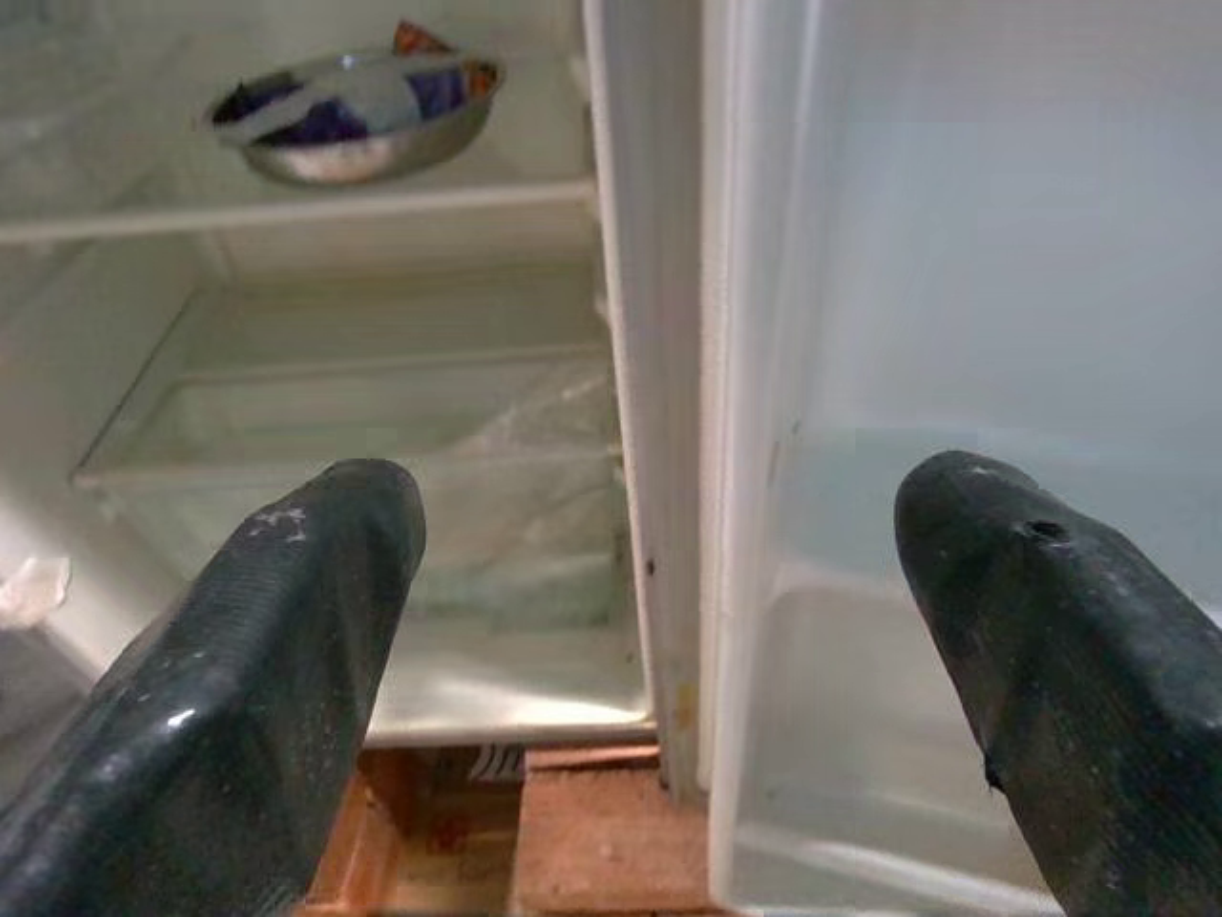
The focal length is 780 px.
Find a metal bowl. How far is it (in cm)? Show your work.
Pixel: (354, 123)
Opposite edges: (244, 159), (497, 62)
Apparent size = √((497 − 244)² + (159 − 62)²) = 271 px
Physical size ≈ 14.5 cm
Depth = focal length × physical size / apparent size = 780 × 14.5 / 271 = 41.7 cm
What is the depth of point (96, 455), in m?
0.555
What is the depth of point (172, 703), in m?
0.055
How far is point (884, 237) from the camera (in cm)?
22.2
